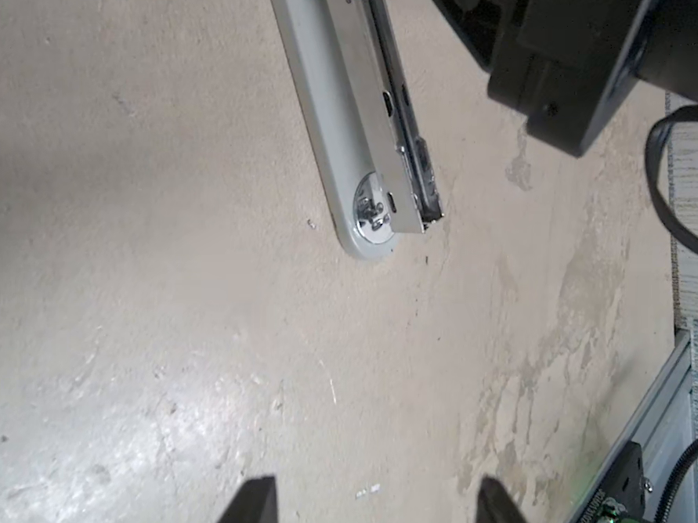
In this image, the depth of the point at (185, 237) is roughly 172 mm.
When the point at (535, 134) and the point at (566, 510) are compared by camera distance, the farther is the point at (566, 510).
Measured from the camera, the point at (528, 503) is 355 mm away.
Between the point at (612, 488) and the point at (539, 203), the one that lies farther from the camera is the point at (612, 488).
